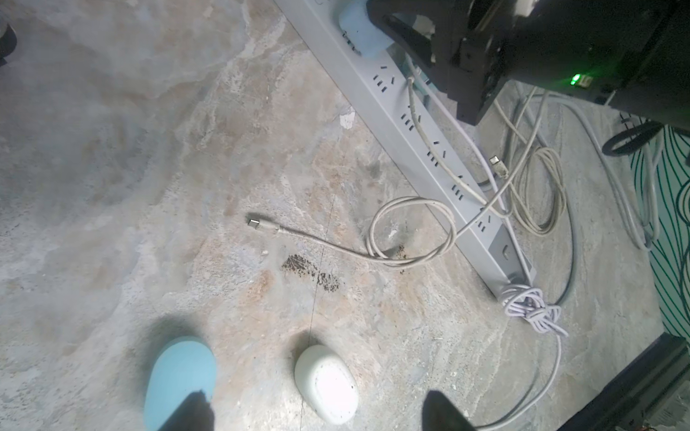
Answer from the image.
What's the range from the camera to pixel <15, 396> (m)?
0.169 m
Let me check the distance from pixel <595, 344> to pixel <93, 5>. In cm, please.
67.9 cm
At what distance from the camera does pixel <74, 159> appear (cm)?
19.8 cm
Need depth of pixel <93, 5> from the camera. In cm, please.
21.3 cm
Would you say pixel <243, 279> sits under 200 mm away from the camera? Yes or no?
no
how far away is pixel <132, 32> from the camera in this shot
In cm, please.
22.4 cm
